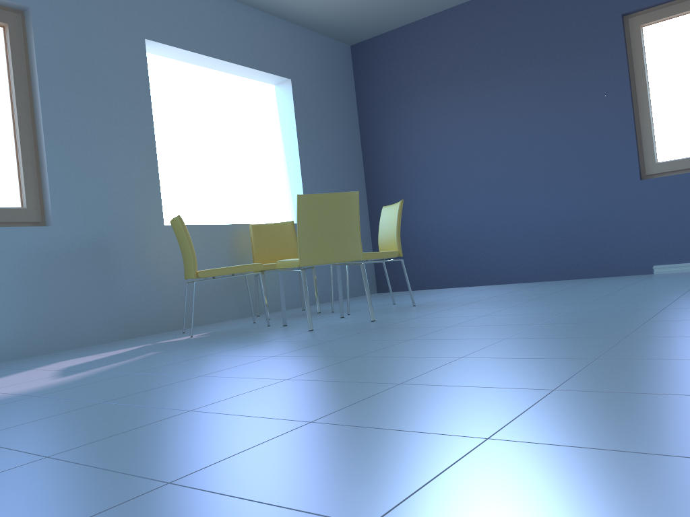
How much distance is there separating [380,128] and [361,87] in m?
0.49

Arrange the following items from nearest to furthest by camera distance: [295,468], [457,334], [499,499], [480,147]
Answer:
[499,499] → [295,468] → [457,334] → [480,147]

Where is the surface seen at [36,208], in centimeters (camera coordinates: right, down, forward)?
(-175, -29, 339)

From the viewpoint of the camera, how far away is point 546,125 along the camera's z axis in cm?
489

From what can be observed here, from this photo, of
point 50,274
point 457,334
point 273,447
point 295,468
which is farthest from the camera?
point 50,274

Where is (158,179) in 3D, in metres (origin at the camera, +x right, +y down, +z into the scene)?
(-1.25, -0.53, 4.01)

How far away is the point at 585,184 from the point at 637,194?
39 centimetres

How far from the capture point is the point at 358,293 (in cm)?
571

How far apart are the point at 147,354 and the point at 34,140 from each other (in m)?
1.57

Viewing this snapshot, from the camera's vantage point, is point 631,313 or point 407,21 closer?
point 631,313

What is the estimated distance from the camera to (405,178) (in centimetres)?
570

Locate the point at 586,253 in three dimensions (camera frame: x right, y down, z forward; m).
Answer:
(1.92, -0.04, 4.76)

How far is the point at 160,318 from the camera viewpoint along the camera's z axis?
12.9 ft

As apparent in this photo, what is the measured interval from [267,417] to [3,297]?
2.46m

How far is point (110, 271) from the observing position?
366 centimetres

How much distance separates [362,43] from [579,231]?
2.80m

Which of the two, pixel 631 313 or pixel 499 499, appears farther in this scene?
pixel 631 313

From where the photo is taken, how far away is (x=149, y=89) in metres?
4.02

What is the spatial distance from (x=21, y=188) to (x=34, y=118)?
427mm

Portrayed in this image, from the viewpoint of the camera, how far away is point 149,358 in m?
2.61

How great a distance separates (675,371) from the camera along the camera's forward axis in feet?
4.38

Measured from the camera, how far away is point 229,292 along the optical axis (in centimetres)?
442
